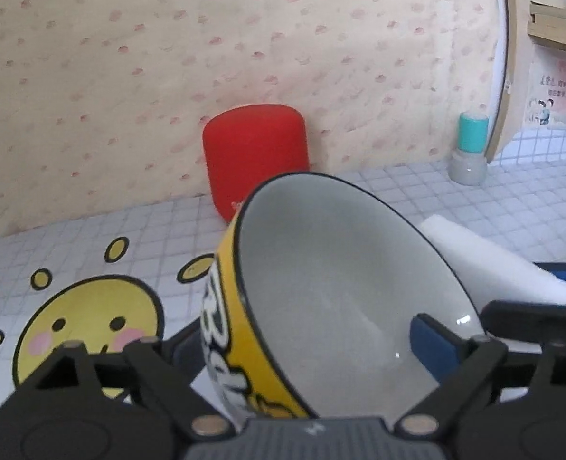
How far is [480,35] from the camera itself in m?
0.251

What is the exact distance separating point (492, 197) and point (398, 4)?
18.5 cm

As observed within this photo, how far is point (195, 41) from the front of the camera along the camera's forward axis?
24.2cm

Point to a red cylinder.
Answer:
[255,152]

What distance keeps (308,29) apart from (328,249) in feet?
0.650

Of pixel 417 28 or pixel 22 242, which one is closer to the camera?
pixel 417 28

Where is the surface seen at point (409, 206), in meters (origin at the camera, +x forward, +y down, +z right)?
(0.271, -0.019, 0.101)

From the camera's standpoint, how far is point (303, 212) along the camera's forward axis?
12.7 centimetres

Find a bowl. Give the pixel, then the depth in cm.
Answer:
(345, 300), 14.3 cm

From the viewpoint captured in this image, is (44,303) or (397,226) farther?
(44,303)

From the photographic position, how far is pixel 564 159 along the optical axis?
314 mm

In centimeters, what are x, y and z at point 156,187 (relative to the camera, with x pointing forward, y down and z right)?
(31.3, -3.9, -11.9)

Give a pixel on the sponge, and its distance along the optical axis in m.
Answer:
(497, 271), 0.127 m

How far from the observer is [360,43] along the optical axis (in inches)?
10.09

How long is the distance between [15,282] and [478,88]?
464 mm

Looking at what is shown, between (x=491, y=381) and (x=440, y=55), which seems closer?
(x=491, y=381)

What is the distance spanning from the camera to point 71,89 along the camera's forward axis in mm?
243

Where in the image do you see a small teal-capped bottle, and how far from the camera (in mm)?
(471, 148), 273 mm

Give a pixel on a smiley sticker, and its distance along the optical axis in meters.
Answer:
(84,328), 0.197 meters

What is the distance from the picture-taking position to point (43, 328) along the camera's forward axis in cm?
19.8

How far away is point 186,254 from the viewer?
9.93 inches

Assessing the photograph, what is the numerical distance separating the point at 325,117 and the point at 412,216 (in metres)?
0.115
